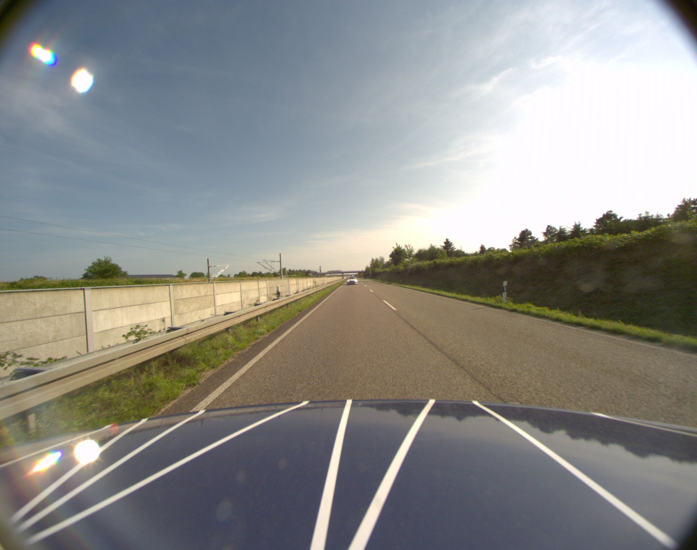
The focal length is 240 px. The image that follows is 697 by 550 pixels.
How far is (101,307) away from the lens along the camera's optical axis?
11.6 m

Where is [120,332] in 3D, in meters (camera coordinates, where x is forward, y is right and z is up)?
(12.39, -11.62, -2.79)

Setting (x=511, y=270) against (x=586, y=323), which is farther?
(x=511, y=270)

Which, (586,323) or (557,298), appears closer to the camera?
(586,323)

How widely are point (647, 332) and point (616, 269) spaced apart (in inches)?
176

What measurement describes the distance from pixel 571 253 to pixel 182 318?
79.6 feet

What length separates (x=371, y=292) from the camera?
23352 mm

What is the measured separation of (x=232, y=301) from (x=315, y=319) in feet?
57.0

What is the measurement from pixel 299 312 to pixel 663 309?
39.8ft

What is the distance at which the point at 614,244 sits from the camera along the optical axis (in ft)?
37.2

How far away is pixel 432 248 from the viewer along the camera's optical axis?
74.3 m

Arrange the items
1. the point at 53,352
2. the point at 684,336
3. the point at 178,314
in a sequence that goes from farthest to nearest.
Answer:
the point at 178,314, the point at 53,352, the point at 684,336

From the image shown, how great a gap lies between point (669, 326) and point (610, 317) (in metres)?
1.64

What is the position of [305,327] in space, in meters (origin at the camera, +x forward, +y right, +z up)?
(8.11, -1.46, -1.66)

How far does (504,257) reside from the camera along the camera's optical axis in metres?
20.3

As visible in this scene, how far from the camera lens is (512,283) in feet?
50.9

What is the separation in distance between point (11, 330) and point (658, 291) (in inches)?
861

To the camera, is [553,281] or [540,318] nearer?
[540,318]

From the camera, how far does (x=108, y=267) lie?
54.1 m

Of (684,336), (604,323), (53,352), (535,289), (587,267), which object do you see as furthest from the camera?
(535,289)

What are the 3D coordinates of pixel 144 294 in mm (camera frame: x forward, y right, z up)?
(13952, -11707, -934)

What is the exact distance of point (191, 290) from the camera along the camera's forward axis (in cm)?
1799

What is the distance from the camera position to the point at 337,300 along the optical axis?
56.2ft
